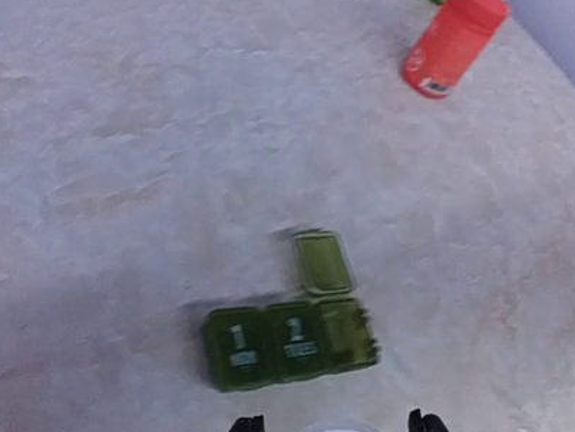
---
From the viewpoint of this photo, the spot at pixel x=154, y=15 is 38.0 centimeters away.
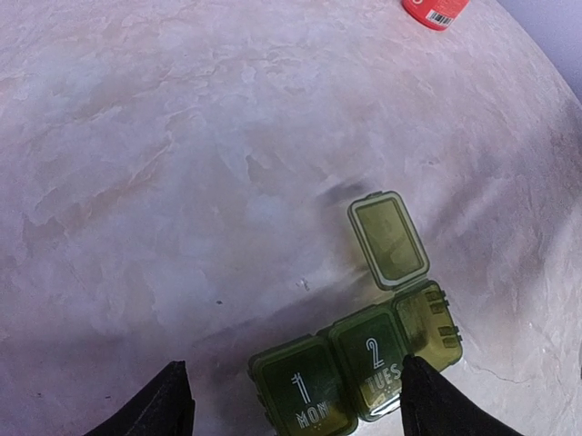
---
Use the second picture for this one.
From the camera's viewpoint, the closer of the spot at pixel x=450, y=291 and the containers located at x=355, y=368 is the containers located at x=355, y=368.
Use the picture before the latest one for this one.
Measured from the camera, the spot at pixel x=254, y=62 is 38.8 centimeters away.
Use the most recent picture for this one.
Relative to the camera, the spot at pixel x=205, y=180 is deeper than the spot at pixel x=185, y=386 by 4.8 centimeters.
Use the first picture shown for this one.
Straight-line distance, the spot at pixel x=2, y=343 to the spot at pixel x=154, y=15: 27.8 centimeters.
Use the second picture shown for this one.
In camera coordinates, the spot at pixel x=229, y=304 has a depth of 12.4 centimeters.
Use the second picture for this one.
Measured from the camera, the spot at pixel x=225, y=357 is 11.7 centimeters away.
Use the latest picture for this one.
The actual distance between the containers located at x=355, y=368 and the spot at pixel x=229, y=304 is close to 5.5 centimeters.
